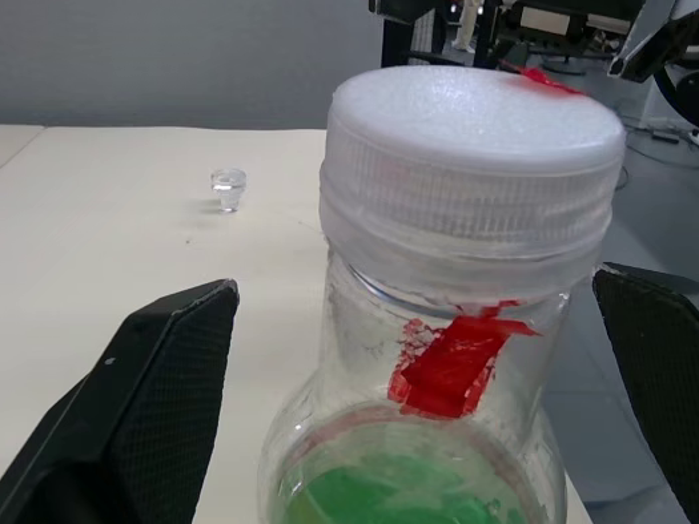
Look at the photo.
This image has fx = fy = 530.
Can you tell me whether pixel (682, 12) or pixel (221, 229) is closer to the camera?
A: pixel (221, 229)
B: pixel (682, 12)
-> B
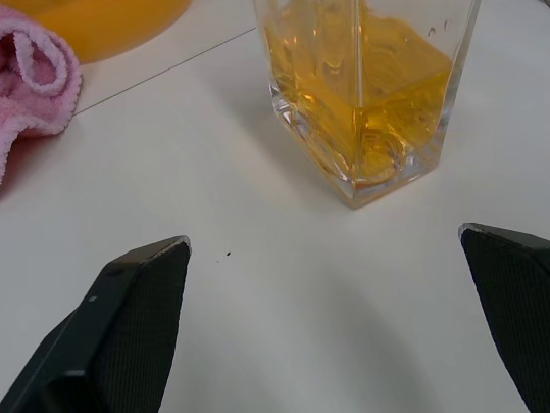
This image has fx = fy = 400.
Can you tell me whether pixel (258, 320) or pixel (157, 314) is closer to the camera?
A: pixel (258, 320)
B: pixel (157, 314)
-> B
